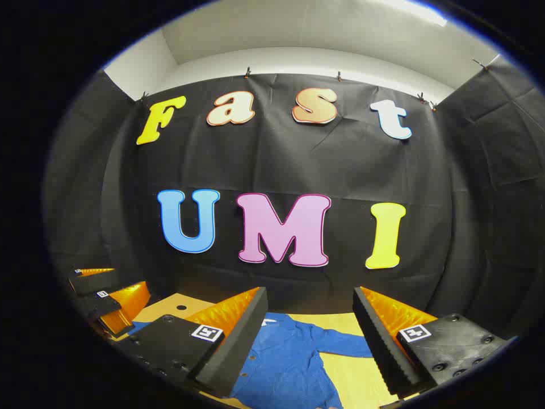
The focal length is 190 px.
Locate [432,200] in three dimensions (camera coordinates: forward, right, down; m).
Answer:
(0.609, 0.743, -0.027)

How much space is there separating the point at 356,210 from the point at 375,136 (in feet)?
1.316

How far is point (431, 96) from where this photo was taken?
0.626 metres

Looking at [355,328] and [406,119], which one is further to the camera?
[406,119]

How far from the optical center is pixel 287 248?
0.719 metres

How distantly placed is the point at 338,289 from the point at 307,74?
1.260 m

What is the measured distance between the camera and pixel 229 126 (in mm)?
785

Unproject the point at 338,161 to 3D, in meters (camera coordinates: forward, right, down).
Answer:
(0.697, 0.269, -0.208)

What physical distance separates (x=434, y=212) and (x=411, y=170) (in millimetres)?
260

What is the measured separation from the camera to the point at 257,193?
0.746m

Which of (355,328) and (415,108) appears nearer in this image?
(355,328)

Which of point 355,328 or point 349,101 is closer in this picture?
point 355,328

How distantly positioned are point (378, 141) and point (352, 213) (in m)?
0.395

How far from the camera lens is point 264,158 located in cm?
75.0

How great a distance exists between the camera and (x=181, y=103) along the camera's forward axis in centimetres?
83.8

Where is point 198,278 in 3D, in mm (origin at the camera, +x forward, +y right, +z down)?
(801, -390, 415)

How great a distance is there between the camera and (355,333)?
485mm

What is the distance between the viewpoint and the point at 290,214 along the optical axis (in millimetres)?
713

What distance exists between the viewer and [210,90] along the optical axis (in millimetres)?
815

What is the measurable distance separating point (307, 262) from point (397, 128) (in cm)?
84.4

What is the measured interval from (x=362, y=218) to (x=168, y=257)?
0.980 m
